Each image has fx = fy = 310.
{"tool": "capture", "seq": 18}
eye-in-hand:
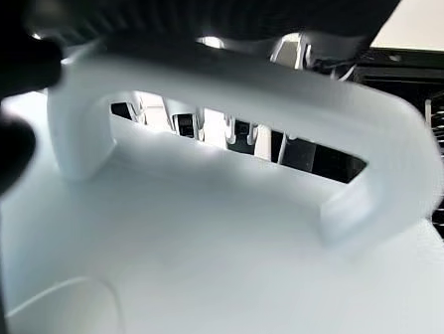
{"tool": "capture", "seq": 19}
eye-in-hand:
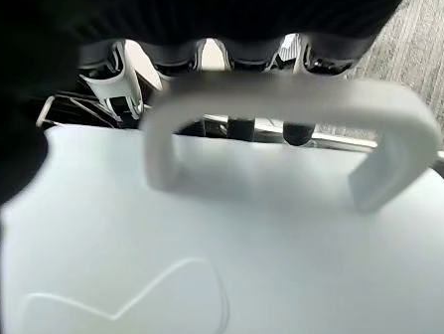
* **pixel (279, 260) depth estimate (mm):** 100
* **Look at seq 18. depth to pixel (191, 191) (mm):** 99
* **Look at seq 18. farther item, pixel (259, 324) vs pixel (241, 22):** pixel (259, 324)
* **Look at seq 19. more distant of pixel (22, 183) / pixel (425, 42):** pixel (425, 42)
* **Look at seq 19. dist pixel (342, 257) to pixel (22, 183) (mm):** 91
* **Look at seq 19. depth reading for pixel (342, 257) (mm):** 101
